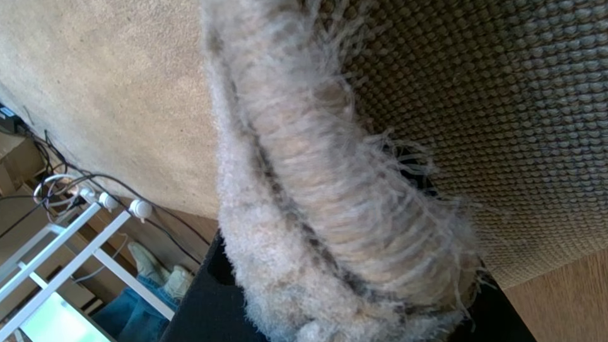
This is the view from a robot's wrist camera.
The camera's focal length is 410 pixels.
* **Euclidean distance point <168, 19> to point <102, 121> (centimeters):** 39
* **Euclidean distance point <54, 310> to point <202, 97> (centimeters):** 108
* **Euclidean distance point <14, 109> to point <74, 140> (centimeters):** 27
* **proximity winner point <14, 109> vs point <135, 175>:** point <135, 175>
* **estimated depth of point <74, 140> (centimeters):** 90
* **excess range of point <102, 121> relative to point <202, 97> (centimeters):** 24
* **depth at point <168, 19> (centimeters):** 38
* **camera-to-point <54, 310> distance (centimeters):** 118
